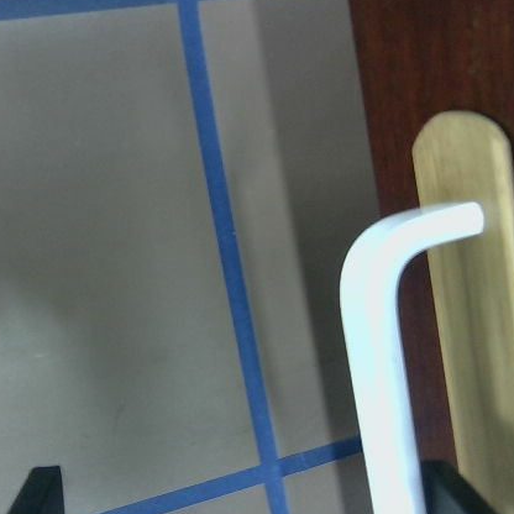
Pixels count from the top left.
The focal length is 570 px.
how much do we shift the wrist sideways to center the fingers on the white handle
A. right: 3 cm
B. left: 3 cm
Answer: A
